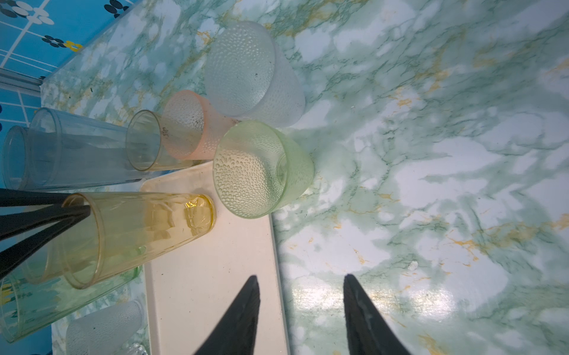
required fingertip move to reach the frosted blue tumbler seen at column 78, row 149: Left by 0.248 m, up by 0.008 m, forward by 0.151 m.
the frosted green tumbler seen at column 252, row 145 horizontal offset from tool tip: Left by 0.038 m.
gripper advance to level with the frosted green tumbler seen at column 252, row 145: 0.096 m.
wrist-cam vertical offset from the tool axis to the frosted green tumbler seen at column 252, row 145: Up by 0.031 m.
